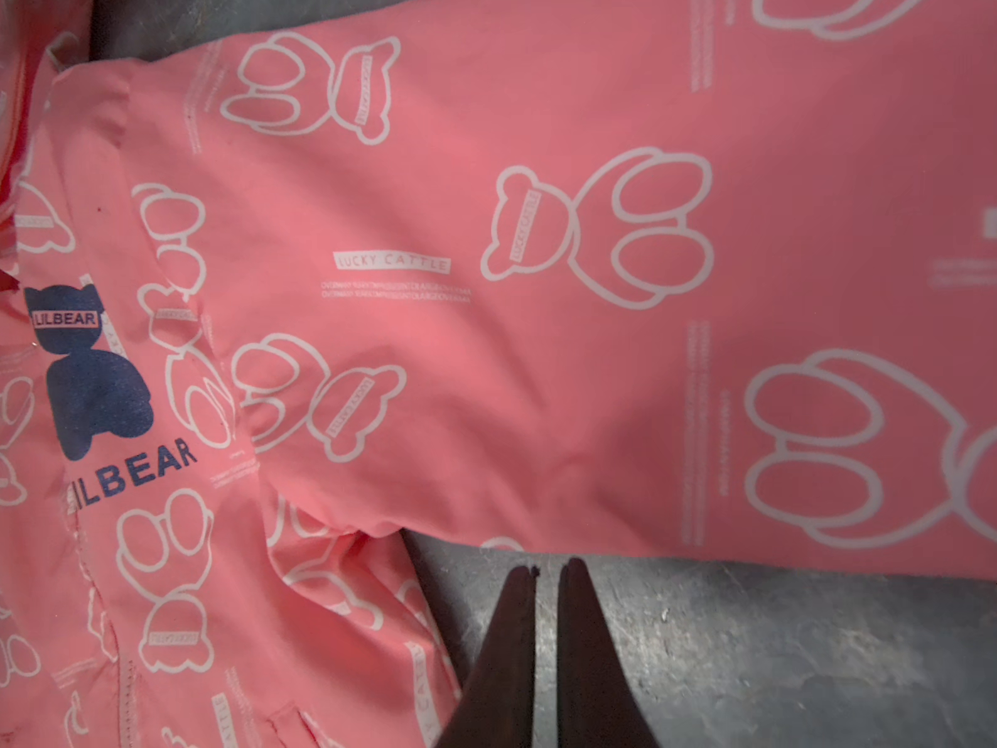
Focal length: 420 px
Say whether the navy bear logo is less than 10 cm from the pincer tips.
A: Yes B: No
B
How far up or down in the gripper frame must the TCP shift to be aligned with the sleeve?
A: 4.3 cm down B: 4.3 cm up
B
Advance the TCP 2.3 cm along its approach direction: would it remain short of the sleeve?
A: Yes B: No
A
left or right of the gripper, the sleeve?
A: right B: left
A
